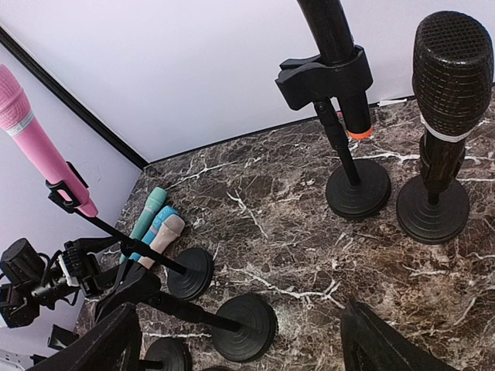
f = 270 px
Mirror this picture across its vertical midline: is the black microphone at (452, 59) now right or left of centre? Left.
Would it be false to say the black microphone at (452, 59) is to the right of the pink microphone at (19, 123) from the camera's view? No.
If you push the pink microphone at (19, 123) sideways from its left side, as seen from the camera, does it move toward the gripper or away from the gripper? Toward the gripper.
